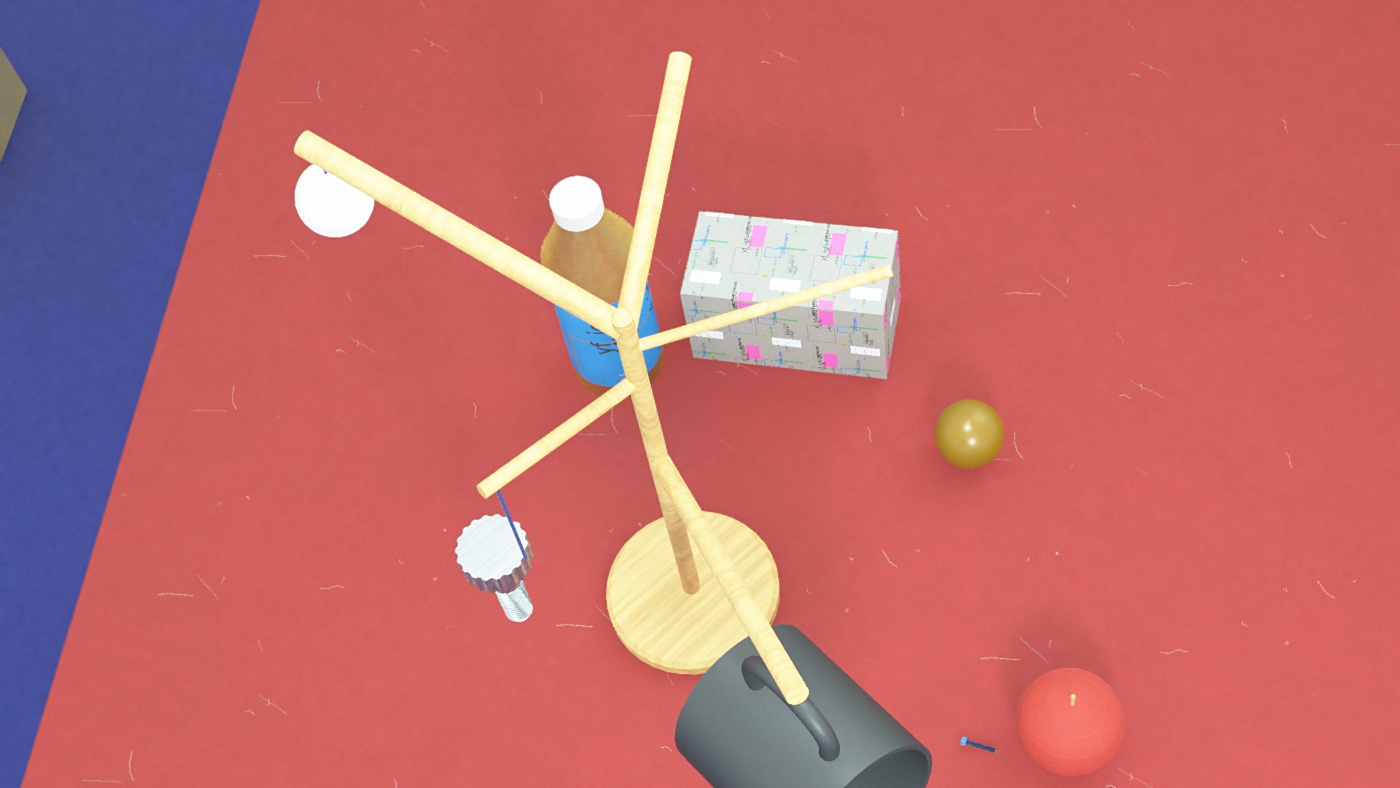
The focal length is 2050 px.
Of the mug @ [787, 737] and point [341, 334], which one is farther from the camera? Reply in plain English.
Seen from the camera, of point [341, 334] and the mug @ [787, 737] the further one is point [341, 334].
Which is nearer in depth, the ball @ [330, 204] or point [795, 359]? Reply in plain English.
The nearer to the camera, of the ball @ [330, 204] and point [795, 359], is the ball @ [330, 204].
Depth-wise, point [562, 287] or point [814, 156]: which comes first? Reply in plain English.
Of point [562, 287] and point [814, 156], the camera is closer to point [562, 287].
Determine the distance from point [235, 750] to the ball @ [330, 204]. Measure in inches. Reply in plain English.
Taking depth into account, point [235, 750] and the ball @ [330, 204] are 15.3 in apart.
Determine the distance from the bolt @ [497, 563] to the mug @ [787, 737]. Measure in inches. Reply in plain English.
The real-world distance between the bolt @ [497, 563] and the mug @ [787, 737] is approximately 7.2 in.
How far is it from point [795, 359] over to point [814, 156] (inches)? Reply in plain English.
Measured point to point, point [795, 359] and point [814, 156] are 6.8 in apart.
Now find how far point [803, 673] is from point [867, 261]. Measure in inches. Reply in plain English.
distance from point [867, 261] to point [803, 673] is roughly 13.4 in
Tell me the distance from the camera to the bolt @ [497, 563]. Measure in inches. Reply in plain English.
The bolt @ [497, 563] sits 42.2 in from the camera.
